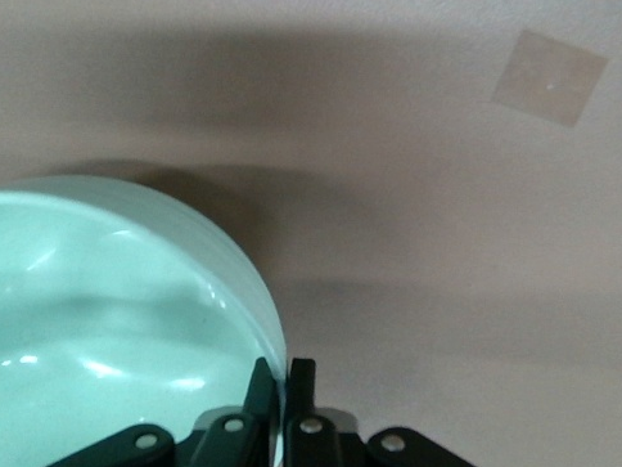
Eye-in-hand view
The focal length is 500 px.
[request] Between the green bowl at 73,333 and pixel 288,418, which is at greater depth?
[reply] The green bowl at 73,333, it's more distant.
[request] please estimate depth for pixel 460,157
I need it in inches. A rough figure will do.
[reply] Looks like 7 in.
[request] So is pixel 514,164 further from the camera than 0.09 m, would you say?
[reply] Yes
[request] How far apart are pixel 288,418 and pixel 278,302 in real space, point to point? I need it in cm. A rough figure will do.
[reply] Somewhere around 8 cm.
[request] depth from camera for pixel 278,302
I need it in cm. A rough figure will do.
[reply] I'd say 20 cm.
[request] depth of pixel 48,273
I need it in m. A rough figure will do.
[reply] 0.18 m, roughly.
